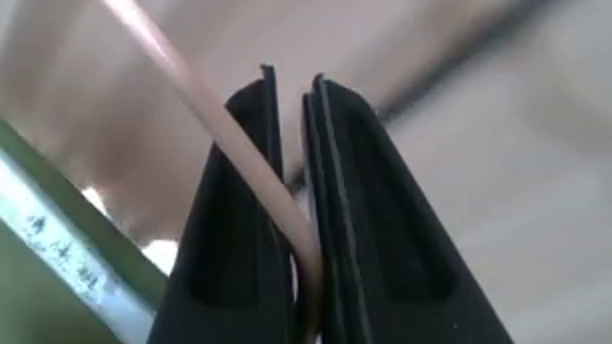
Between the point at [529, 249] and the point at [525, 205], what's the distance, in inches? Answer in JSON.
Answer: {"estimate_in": 4.9}
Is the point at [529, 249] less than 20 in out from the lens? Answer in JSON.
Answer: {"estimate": false}
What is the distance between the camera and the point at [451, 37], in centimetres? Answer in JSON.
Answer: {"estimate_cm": 83.7}
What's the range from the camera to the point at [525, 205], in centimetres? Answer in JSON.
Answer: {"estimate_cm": 105.3}
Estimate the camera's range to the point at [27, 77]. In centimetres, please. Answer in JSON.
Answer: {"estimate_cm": 101.8}
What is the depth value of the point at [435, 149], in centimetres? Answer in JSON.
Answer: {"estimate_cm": 99.4}
